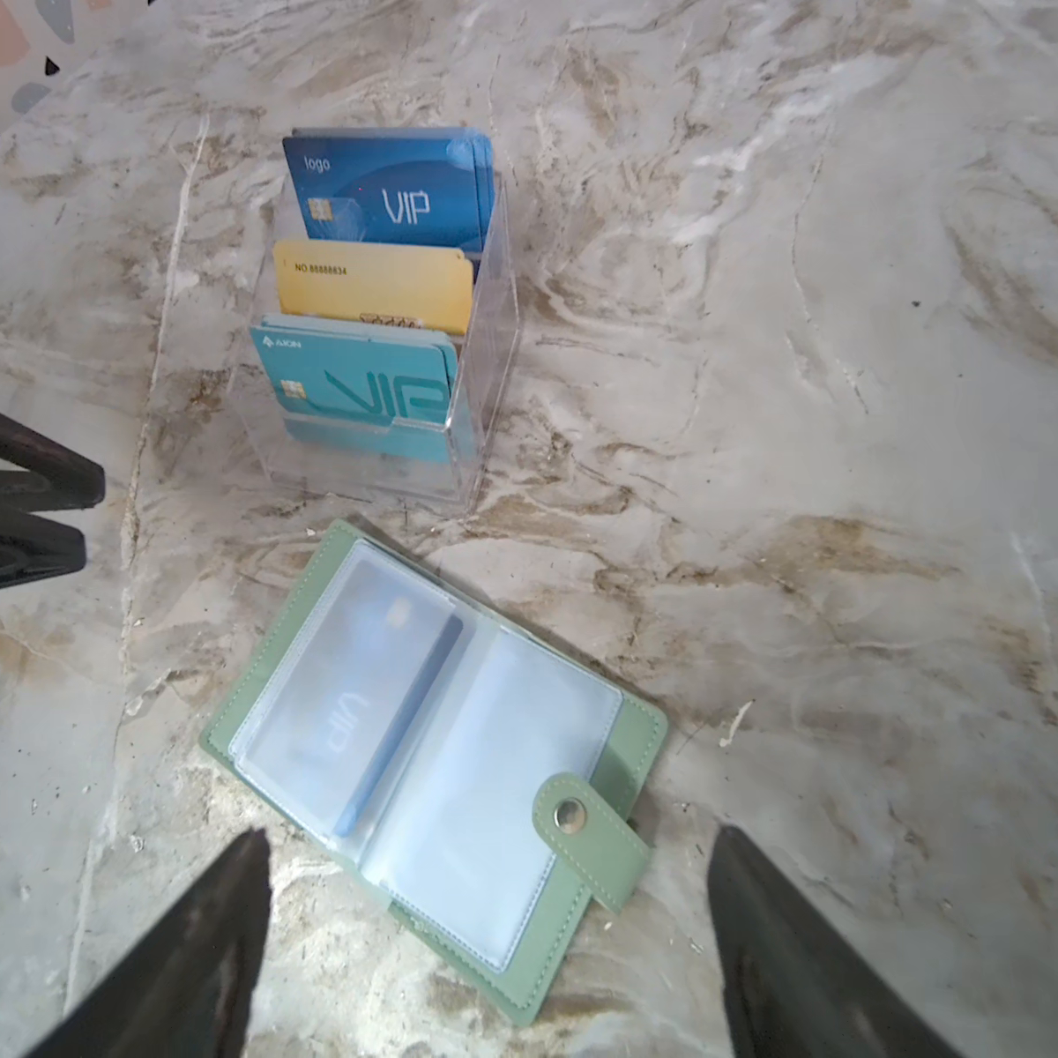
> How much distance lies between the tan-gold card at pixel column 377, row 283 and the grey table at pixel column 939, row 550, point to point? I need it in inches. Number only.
9.2
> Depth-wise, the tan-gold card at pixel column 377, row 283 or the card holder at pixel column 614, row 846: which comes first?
card holder
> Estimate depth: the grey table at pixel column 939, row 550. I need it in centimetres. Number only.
21.4
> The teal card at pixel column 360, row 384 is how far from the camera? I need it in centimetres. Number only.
24.7
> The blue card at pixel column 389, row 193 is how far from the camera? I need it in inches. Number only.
9.7
